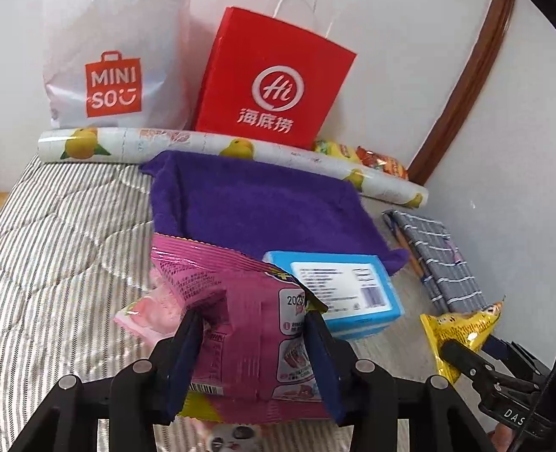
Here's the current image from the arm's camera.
1. Say the depth of the striped bed @ (45,274). [cm] Tell me briefly.
Roughly 18.7 cm.
2. Say the depth of the white plastic bag @ (113,48). [cm] Tell me briefly.
Roughly 23.7 cm.
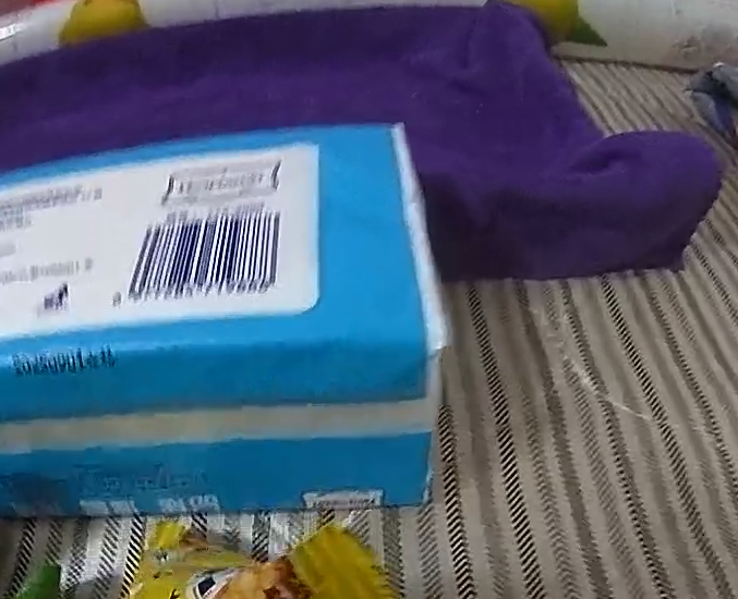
3. Say the depth of the blue box @ (132,330). [cm] Tell me briefly.
Roughly 12.2 cm.
4. Say the depth of the surface at (529,383). [cm] Tell me briefly.
Roughly 18.7 cm.
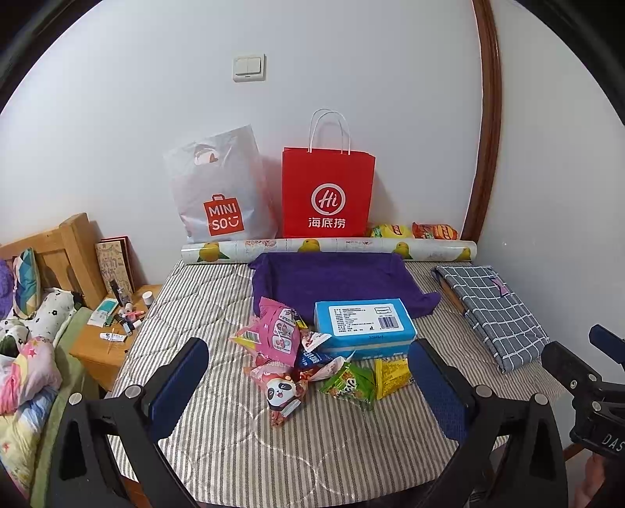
5. Say the depth of the striped table cover @ (242,441). [cm] Tell me briefly.
Roughly 24.3 cm.
6. Say the depth of the snacks @ (312,363). [cm] Tell me briefly.
Roughly 30.6 cm.
